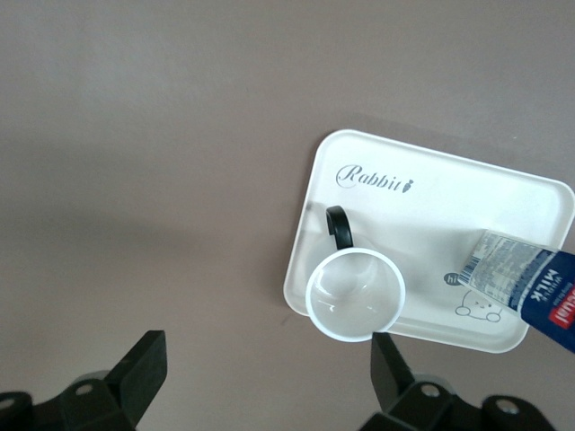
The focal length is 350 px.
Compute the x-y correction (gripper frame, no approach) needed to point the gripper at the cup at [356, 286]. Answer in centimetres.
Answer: right: 8.9, down: 4.1
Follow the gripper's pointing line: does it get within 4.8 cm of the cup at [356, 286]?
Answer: No.
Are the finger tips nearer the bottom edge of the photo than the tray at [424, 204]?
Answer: Yes.
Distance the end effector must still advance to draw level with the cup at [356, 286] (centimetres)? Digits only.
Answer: 25.1
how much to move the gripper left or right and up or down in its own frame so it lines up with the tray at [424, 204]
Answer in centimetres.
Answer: right: 16.4, up: 5.9
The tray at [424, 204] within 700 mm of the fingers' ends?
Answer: Yes.
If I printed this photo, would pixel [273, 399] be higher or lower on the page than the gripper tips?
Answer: Lower.
